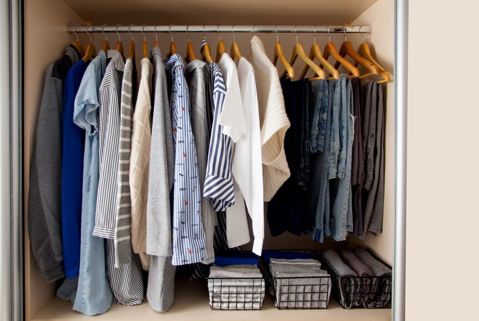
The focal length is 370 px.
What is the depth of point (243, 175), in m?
1.16
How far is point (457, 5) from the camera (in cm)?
72.5
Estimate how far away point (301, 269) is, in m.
1.26
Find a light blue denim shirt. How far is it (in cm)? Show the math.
Pixel: (90, 245)
Edge pixels: (92, 314), (98, 52)
Span in pixels = sqrt((98 - 92)^2 + (314 - 52)^2) = 262 px
Real span ≈ 81.3 cm
Distance from the camera = focal length * real span / span in pixels = 370 * 81.3 / 262 = 114.8 cm
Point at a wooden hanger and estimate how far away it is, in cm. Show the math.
Pixel: (370, 58)
Edge pixels: (359, 27), (387, 82)
Span in pixels = sqrt((387 - 359)^2 + (82 - 27)^2) = 62 px
Real span ≈ 22.2 cm
Distance from the camera = focal length * real span / span in pixels = 370 * 22.2 / 62 = 132.5 cm
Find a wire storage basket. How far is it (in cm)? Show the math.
Pixel: (361, 288)
Edge pixels: (333, 283), (390, 294)
Span in pixels = sqrt((390 - 333)^2 + (294 - 283)^2) = 58 px
Real span ≈ 19.3 cm
Distance from the camera = focal length * real span / span in pixels = 370 * 19.3 / 58 = 123.1 cm
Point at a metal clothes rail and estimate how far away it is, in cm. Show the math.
Pixel: (215, 29)
Edge pixels: (66, 29), (370, 29)
Span in pixels = 370 - 66 = 304 px
Real span ≈ 108.0 cm
Distance from the camera = focal length * real span / span in pixels = 370 * 108.0 / 304 = 131.4 cm
